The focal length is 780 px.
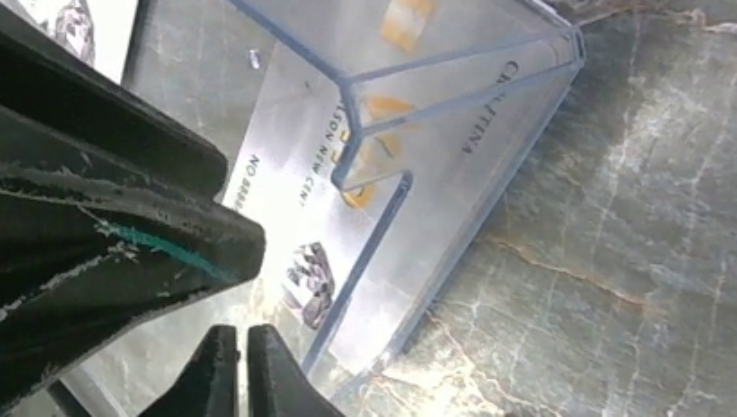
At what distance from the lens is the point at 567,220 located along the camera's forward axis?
0.149 m

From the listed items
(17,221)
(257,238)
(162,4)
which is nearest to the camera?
(17,221)

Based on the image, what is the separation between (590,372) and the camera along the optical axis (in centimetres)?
15.4

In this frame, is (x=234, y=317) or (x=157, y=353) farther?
(x=157, y=353)

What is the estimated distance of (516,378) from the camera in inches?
6.50

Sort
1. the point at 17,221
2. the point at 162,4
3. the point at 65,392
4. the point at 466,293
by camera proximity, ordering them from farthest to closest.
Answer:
the point at 65,392
the point at 162,4
the point at 466,293
the point at 17,221

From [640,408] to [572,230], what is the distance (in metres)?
0.035

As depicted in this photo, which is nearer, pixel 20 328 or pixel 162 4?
pixel 20 328

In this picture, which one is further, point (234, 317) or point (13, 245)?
point (234, 317)

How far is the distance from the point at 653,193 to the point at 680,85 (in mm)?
18

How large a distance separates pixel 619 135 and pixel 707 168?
0.048ft

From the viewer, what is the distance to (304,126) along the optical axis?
7.28 inches

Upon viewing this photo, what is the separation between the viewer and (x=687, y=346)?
141 millimetres

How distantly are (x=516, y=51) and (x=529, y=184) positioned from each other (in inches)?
0.97

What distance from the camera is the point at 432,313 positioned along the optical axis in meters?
0.175

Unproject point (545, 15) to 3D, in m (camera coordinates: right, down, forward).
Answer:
(0.030, -0.033, 0.141)

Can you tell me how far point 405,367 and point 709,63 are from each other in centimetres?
9.2

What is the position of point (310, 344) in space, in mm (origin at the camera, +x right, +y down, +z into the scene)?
(-16, 36, 204)

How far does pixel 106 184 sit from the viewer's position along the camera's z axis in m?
0.111

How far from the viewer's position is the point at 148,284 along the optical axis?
134 mm

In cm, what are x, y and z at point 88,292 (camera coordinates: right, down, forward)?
(-4.8, 1.4, 12.7)

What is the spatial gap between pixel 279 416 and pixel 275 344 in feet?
0.115

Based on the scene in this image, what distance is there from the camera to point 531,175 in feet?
0.496
